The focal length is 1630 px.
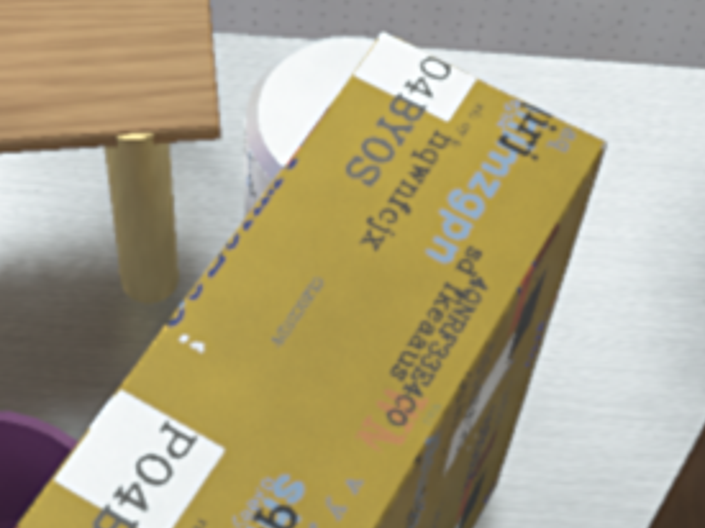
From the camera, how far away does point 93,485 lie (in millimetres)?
338

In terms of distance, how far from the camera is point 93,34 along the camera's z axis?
0.526m

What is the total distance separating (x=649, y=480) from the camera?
576 mm

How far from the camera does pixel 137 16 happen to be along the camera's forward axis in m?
0.531

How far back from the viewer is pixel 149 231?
1.829 feet
